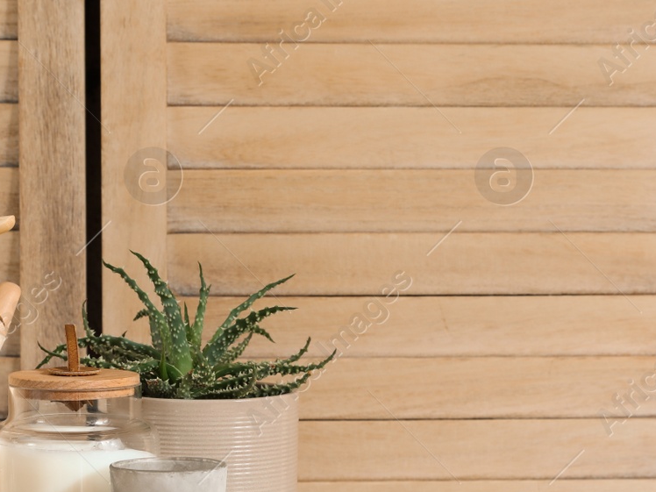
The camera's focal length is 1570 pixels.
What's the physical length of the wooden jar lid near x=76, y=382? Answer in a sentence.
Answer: I make the wooden jar lid near x=76, y=382 about 0.073 metres.
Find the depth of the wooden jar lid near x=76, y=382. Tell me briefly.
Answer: About 0.870 metres from the camera.
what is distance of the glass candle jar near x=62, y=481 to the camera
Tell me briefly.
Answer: Somewhere near 0.870 metres.
